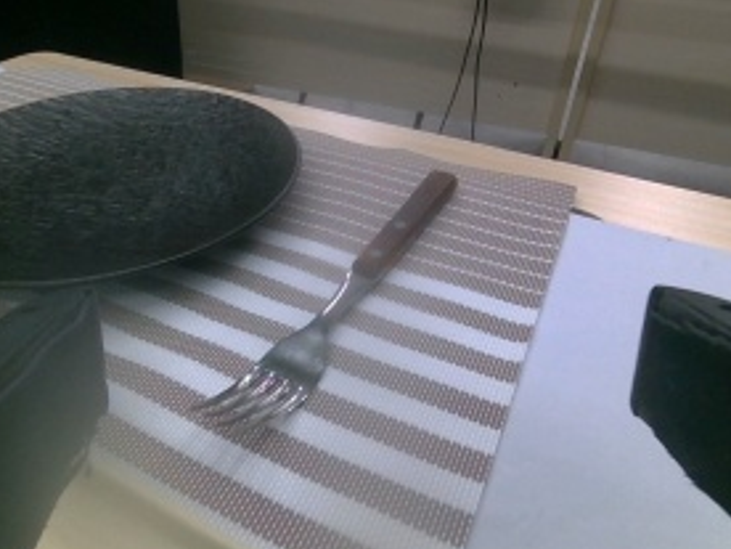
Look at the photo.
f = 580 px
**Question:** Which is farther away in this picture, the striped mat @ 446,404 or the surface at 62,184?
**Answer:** the surface at 62,184

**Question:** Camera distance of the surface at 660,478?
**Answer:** 186 millimetres

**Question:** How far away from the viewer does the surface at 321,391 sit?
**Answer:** 205 millimetres

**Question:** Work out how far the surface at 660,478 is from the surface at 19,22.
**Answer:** 1038 millimetres

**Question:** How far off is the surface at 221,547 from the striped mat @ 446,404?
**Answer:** 90 millimetres

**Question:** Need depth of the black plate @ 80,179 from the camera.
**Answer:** 302 millimetres

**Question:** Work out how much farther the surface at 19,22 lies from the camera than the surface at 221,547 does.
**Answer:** 712 millimetres

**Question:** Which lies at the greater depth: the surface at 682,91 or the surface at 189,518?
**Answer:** the surface at 682,91

